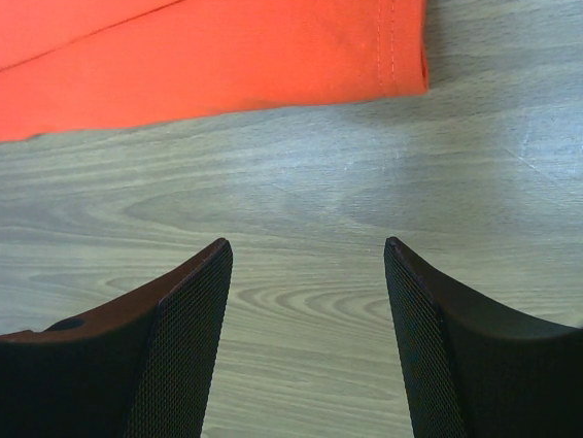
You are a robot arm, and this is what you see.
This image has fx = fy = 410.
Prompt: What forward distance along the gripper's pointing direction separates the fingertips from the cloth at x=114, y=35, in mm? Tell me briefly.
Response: 122 mm ahead.

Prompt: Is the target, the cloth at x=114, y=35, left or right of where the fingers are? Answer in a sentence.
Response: I'm going with left.

